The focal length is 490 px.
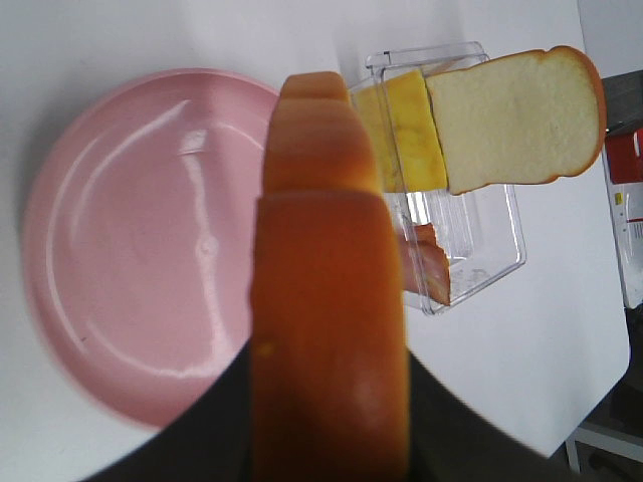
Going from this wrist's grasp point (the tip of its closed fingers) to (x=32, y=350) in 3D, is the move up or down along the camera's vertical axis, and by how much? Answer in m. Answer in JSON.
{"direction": "down", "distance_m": 0.037}

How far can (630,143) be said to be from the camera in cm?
144.0

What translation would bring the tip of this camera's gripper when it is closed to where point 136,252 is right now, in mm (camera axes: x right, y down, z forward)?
(-106, -12, 166)

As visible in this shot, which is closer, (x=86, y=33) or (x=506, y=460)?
(x=506, y=460)

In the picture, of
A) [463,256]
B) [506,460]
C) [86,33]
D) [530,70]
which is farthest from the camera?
[463,256]

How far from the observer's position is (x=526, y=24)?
54.4 cm

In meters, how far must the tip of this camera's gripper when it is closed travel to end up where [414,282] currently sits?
0.259

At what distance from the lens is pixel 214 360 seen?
12.22 inches

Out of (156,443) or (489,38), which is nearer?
(156,443)

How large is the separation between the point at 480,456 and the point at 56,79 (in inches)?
11.27

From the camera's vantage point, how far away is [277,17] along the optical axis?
0.358m

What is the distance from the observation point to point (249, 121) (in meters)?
0.327

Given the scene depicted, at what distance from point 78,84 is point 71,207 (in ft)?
0.230

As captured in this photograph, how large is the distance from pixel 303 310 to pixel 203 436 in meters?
0.025

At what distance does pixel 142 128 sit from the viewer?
28.9 centimetres

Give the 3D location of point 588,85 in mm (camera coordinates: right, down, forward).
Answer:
(190, -94, 354)

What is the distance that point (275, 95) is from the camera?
31.7 centimetres

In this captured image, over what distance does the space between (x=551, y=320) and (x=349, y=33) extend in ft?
1.270

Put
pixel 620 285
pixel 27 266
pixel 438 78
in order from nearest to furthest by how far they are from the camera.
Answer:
pixel 27 266
pixel 438 78
pixel 620 285

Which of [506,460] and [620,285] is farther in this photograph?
[620,285]

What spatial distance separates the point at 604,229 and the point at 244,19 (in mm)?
530

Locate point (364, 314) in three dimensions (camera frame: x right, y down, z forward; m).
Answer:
(0.006, 0.012, 0.062)

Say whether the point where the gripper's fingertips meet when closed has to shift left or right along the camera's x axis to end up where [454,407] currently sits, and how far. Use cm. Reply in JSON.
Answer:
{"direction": "right", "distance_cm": 2.1}

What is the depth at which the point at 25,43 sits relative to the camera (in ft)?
0.870

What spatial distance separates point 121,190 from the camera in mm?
283

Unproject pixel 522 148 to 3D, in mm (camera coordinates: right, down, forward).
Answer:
(161, -56, 394)
